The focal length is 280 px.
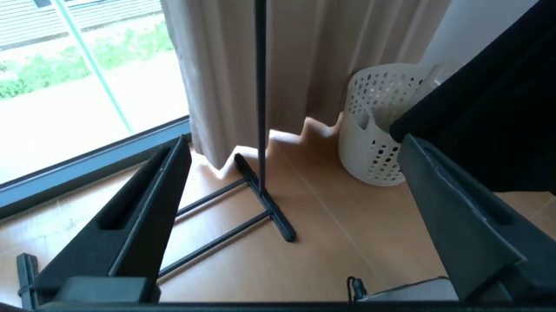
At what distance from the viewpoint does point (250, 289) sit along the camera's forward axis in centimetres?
81.1

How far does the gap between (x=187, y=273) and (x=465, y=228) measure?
2.764 feet

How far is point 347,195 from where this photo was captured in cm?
97.7

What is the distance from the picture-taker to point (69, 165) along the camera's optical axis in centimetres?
105.0

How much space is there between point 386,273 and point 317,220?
0.824 feet

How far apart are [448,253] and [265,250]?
0.772m

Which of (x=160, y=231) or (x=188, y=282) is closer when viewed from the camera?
(x=160, y=231)

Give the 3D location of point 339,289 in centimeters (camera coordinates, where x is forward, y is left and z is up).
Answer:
(79.4, -17.7, -38.2)

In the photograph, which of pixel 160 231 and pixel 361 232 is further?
pixel 361 232

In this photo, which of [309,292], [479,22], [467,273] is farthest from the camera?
[479,22]

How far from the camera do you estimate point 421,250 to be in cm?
87.2

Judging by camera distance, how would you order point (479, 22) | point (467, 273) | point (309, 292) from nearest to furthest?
1. point (467, 273)
2. point (309, 292)
3. point (479, 22)

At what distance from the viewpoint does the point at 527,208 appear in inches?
40.45

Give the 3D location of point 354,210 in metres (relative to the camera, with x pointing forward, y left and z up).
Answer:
(0.945, -0.262, -0.185)

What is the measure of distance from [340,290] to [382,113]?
27.35 inches

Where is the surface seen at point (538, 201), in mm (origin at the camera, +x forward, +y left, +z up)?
(1040, -970, -174)

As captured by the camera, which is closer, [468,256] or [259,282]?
[468,256]

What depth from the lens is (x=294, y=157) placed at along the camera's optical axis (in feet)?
3.573

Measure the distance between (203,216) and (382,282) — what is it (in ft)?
1.922

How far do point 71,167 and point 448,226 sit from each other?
4.062ft

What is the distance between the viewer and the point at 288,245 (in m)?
0.874

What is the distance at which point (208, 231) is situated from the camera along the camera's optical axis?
0.909m

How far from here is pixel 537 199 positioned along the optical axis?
3.428 ft
